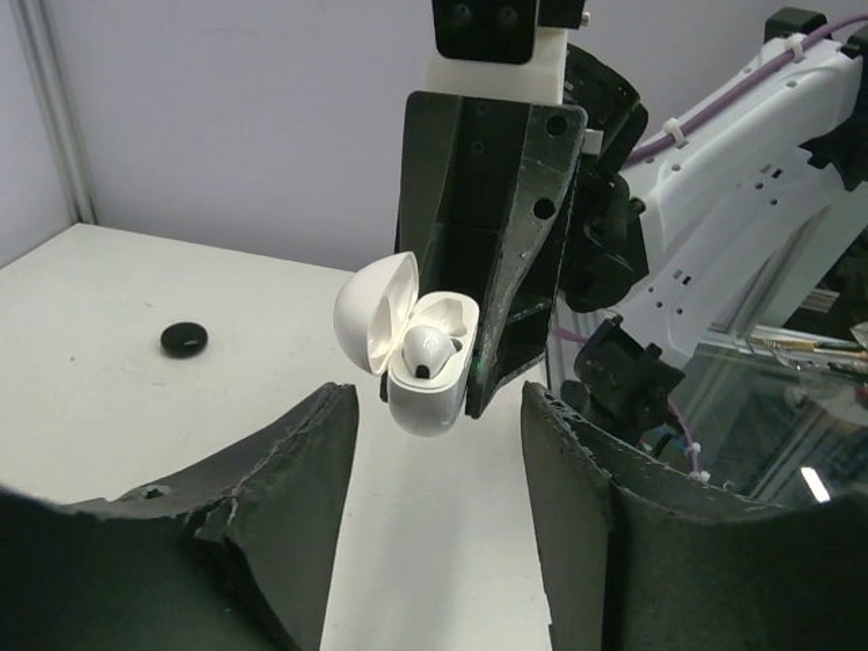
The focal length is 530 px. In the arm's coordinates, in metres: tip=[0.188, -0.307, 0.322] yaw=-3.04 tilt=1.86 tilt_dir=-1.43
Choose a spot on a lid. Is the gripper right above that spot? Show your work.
Lid: at (375, 301)
Where the gripper would land: (434, 395)
Offset right in the image ~ -0.018 m
Offset up in the image ~ 0.006 m
Image right, in the arm's axes = (cos(yaw), sin(yaw)) = (cos(-3.04), sin(-3.04)) = (-0.995, -0.101)
Image up, in the arm's axes = (-sin(yaw), cos(yaw)) = (0.101, -0.995)
Move = offset right * image right + offset up * image up = -0.018 * (-0.995, -0.101) + 0.006 * (0.101, -0.995) = (0.019, -0.004) m
Target = tip + move = (0.188, -0.307) + (0.019, -0.004) = (0.207, -0.311) m
Length of the move = sqrt(0.019**2 + (-0.004)**2) = 0.019 m
Lined up (within 0.02 m)? 0.019 < 0.02, so yes
